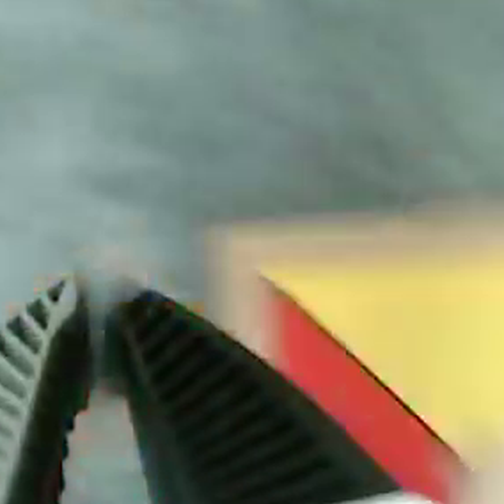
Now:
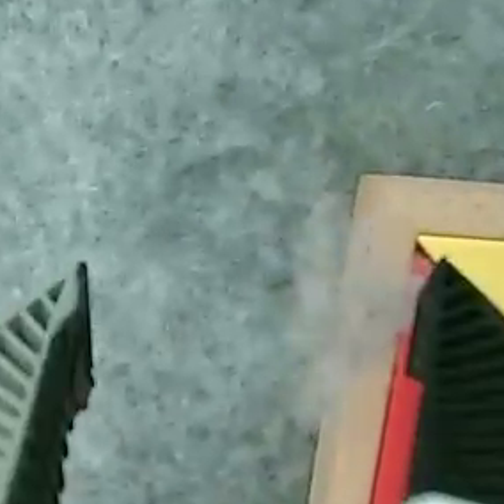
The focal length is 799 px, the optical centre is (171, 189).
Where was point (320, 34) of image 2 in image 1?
[152, 118]
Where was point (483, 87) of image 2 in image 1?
[295, 140]
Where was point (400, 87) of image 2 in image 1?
[226, 150]
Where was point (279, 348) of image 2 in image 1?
hidden
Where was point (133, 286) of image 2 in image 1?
hidden
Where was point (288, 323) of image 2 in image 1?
hidden
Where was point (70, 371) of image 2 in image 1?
on the gripper
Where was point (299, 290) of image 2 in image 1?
hidden
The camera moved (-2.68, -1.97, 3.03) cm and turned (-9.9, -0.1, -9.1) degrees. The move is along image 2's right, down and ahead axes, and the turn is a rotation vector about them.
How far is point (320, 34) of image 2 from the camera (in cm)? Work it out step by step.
Match in image 1: (152, 118)
Lens distortion: small
With the camera's turn undone = (152, 118) rotated by (9.9, 0.1, 9.1) degrees = (176, -26)
Shift in x = 176 − 320 = -144 px
Pixels from centre = 176 − 171 = 5 px
Depth = (focal length × move right − pixels from centre × move ahead) / shift = (799 × (-2.68) − 5 × 3.03) / (-144) = (-2141.32 − 15.15) / (-144) = -2156.47 / (-144) = 15.0 cm
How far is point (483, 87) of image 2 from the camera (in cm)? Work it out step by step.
Match in image 1: (295, 140)
Lens distortion: small
With the camera's turn undone = (295, 140) rotated by (9.9, 0.1, 9.1) degrees = (317, 20)
Shift in x = 317 − 483 = -166 px
Pixels from centre = 317 − 171 = 146 px
Depth = (focal length × move right − pixels from centre × move ahead) / shift = (799 × (-2.68) − 146 × 3.03) / (-166) = (-2141.32 − 442.38) / (-166) = -2583.7 / (-166) = 15.6 cm
